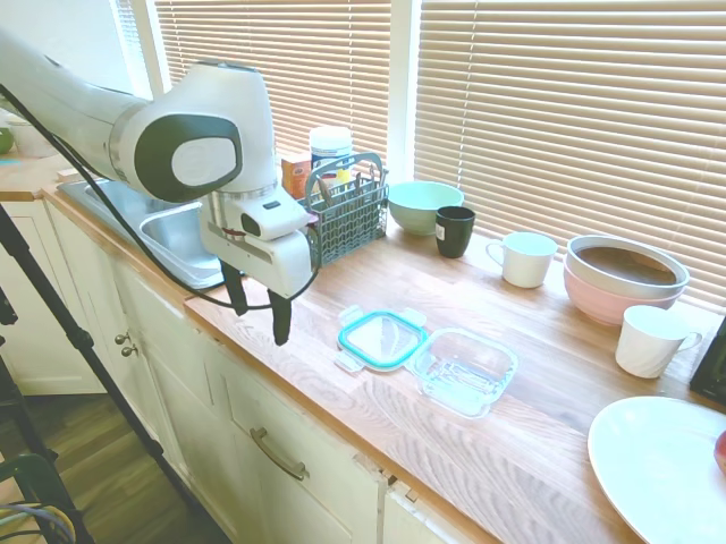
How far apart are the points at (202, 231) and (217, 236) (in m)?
0.038
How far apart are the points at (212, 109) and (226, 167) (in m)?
0.057
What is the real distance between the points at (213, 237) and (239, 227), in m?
0.112
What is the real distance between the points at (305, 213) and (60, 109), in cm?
26.0
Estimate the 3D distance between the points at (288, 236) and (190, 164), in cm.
13.8
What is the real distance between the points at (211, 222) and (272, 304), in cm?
14.2
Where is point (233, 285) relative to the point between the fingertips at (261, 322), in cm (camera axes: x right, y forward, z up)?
-3.9, -0.8, 5.5
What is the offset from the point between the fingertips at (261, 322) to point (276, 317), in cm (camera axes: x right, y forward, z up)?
3.3, -5.9, 1.3
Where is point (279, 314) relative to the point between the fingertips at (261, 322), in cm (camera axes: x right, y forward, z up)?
3.7, -5.8, 1.7
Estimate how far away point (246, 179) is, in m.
0.506
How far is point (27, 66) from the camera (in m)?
0.399
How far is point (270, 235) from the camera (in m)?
0.498
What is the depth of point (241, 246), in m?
0.575
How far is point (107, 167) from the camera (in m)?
0.455
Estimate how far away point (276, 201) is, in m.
0.530
